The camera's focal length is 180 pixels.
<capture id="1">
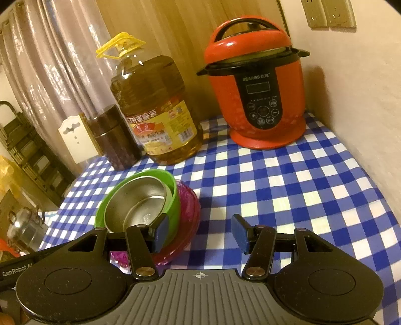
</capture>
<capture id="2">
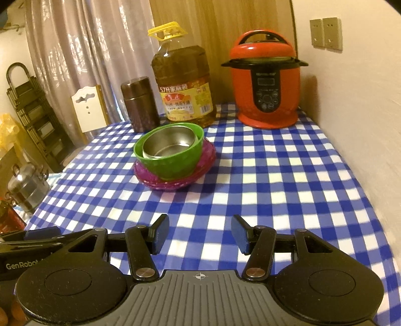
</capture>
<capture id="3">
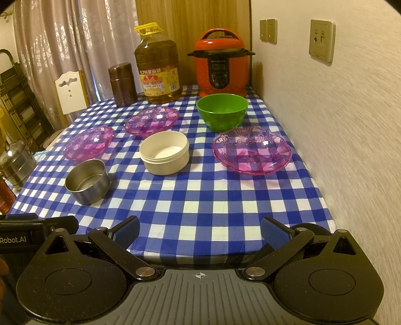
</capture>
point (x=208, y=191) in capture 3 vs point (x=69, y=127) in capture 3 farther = point (x=69, y=127) in capture 3
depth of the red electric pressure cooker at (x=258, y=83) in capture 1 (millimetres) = 295
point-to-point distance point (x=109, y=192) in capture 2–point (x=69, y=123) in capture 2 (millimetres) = 2061
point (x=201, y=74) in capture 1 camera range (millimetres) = 387
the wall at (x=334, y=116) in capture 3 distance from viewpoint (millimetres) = 273
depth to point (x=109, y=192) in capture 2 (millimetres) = 427
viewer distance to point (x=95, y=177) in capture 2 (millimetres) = 488
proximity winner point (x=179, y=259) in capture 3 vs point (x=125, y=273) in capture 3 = point (x=125, y=273) in capture 3
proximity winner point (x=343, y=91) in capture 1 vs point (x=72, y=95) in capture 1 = point (x=343, y=91) in capture 1
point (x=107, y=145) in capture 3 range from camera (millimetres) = 543
